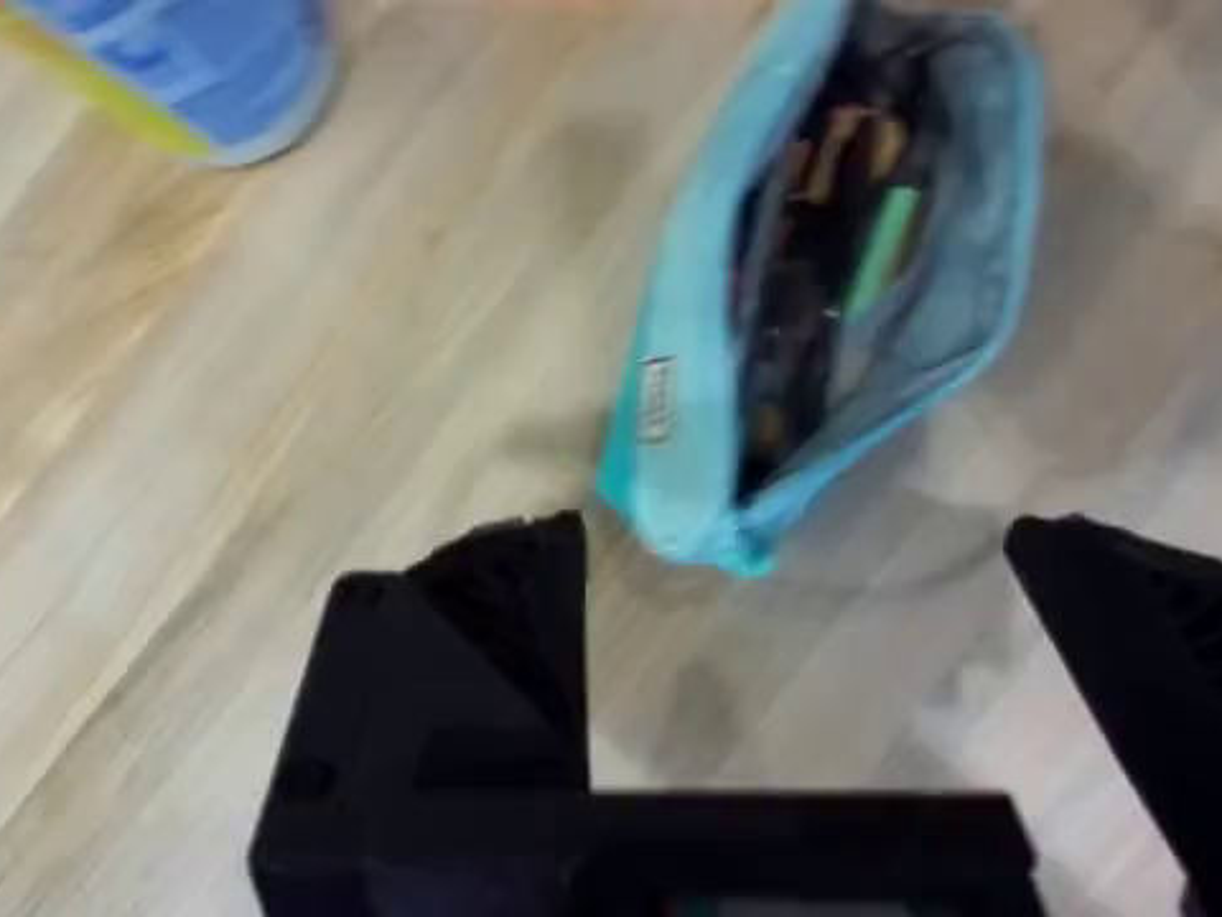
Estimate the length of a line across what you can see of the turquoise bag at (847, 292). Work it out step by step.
True size ≈ 13.0 cm
Endpoints: (664, 243), (1008, 335)
Size in pixels = √((1008 - 664)² + (335 - 243)²) = 356 px
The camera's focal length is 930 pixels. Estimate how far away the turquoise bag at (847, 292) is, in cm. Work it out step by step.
Depth = focal length · true size / size in pixels = 930 · 13.0 / 356 = 34.0 cm
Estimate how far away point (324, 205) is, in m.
0.42
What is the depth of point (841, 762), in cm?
38.0
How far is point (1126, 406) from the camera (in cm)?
37.4
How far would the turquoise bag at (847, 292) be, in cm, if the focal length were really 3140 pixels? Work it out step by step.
Depth = focal length · true size / size in pixels = 3140 · 13.0 / 356 = 114.7 cm
